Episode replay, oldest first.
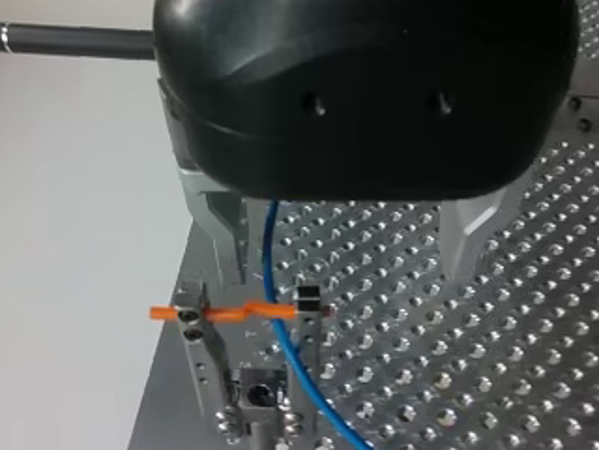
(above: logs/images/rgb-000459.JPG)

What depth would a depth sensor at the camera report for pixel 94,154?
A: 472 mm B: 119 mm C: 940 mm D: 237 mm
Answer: A
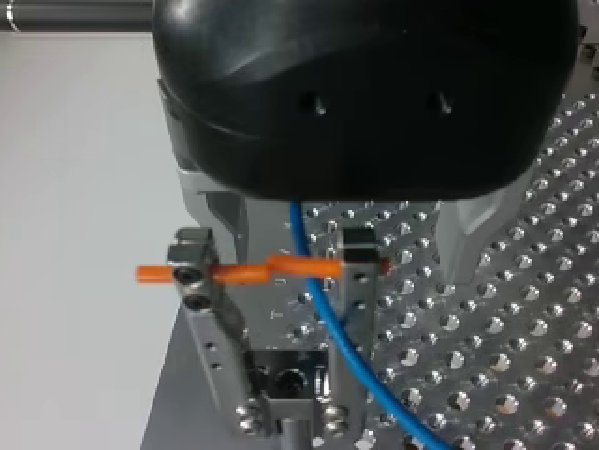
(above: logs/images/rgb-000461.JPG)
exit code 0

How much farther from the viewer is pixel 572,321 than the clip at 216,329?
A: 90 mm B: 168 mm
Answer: B
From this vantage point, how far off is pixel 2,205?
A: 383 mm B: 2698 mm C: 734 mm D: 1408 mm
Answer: A
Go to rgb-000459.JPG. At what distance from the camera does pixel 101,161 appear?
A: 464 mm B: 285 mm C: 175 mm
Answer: A
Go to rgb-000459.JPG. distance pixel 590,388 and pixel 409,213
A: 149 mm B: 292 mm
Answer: A
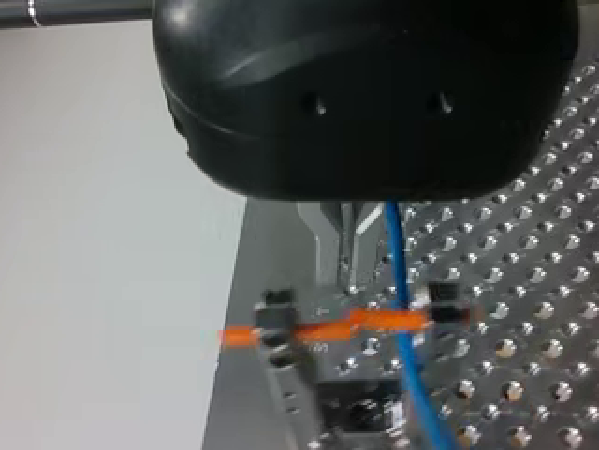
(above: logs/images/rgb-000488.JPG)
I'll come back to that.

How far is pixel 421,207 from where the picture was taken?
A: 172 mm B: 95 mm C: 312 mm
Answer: C
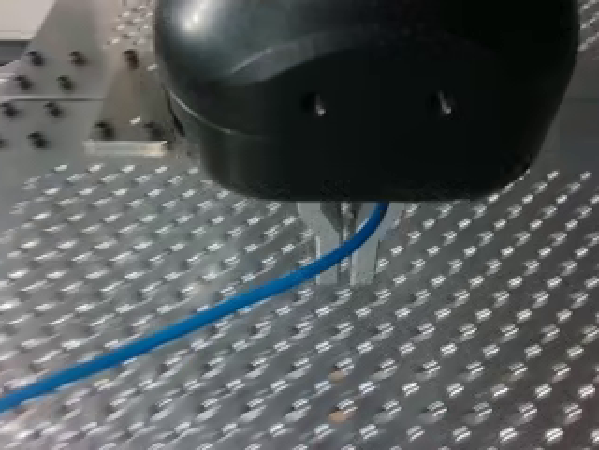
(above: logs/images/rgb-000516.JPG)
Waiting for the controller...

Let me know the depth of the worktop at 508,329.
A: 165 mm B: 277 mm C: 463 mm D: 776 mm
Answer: B
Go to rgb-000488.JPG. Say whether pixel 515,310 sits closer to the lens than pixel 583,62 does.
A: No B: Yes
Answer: B
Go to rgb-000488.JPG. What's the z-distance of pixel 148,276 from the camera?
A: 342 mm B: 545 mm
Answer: A
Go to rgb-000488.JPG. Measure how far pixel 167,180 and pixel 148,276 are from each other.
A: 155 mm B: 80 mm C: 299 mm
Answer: B
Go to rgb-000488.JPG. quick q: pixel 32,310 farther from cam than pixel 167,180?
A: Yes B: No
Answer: B
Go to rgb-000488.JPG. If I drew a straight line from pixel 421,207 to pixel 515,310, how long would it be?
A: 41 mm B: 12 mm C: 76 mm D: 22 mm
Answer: C
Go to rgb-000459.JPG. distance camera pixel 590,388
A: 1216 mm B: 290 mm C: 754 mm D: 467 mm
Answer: B
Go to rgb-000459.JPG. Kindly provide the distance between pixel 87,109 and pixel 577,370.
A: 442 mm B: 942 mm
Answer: A
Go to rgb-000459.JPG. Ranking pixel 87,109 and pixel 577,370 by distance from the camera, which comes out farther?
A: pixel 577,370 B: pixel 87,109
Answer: B
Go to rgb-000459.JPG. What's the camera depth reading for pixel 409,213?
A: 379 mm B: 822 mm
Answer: A
